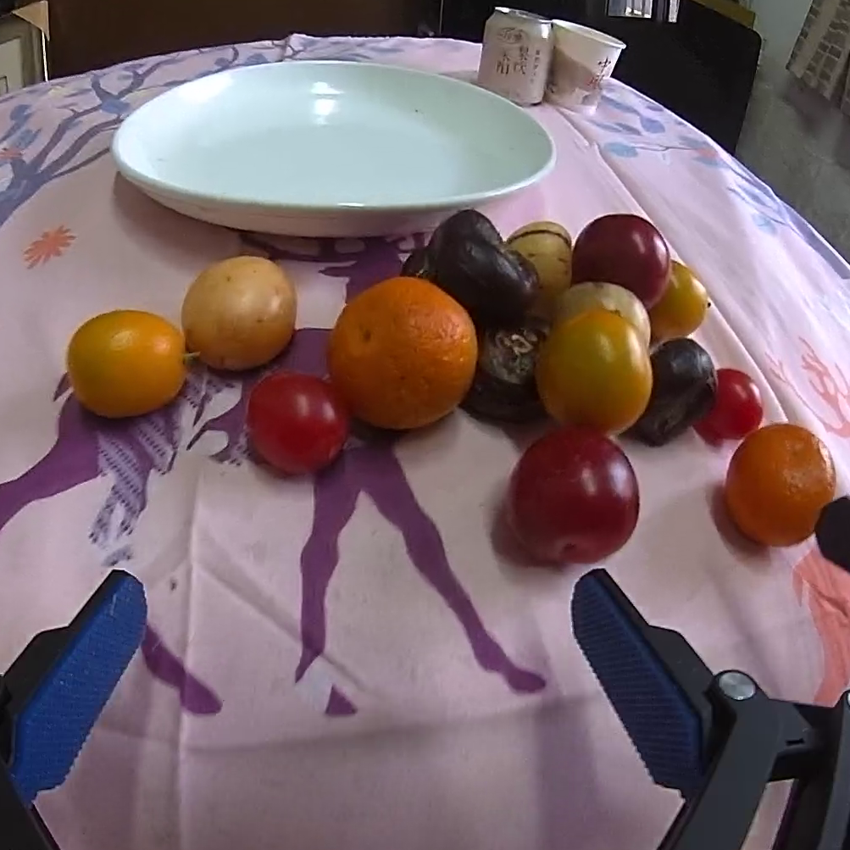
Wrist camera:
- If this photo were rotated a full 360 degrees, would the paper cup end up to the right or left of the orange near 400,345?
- right
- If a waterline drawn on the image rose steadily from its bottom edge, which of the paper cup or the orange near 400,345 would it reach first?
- the orange
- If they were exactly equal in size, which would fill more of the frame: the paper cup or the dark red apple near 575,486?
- the dark red apple
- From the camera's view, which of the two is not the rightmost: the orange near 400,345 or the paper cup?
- the orange
